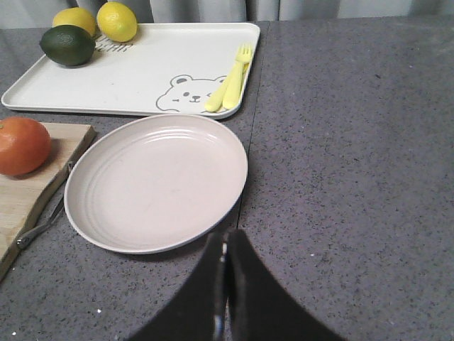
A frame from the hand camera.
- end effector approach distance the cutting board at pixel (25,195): 10 inches
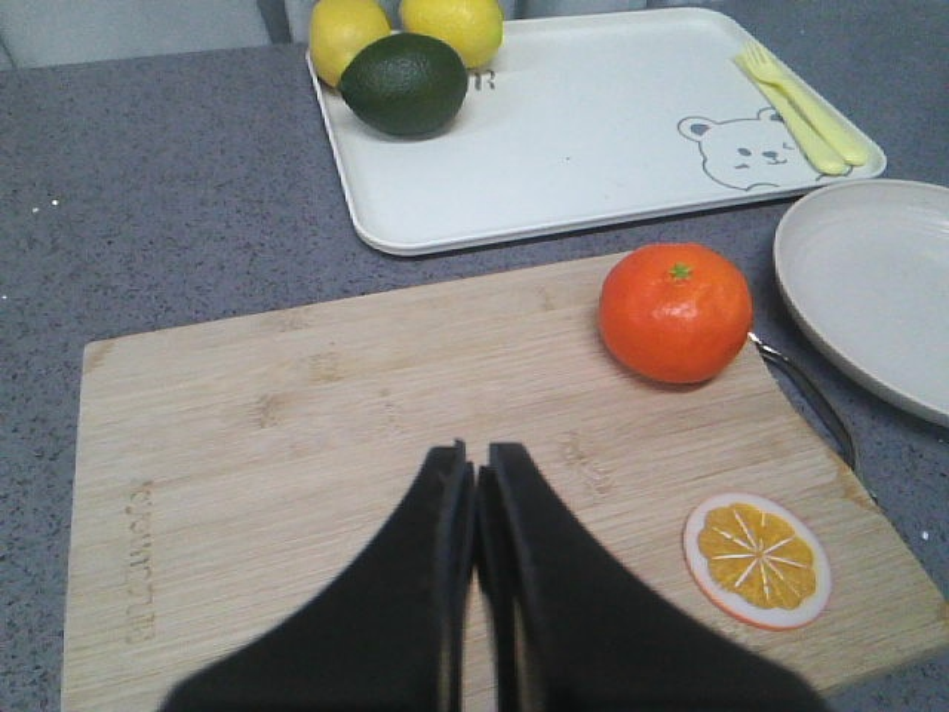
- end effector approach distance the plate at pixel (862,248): 13 inches
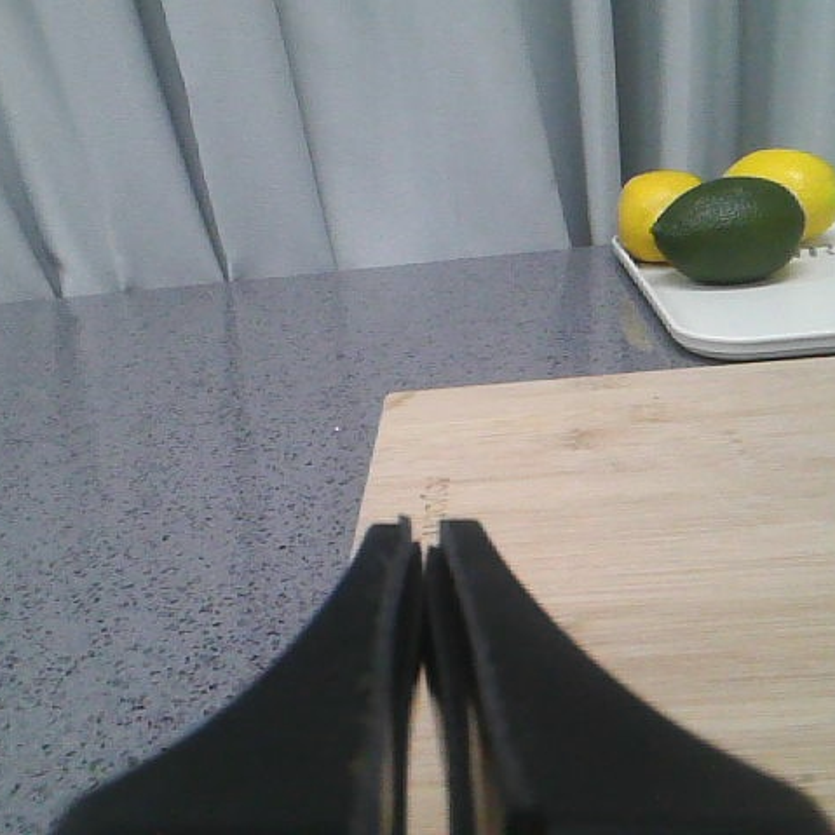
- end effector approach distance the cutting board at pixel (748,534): 5 inches
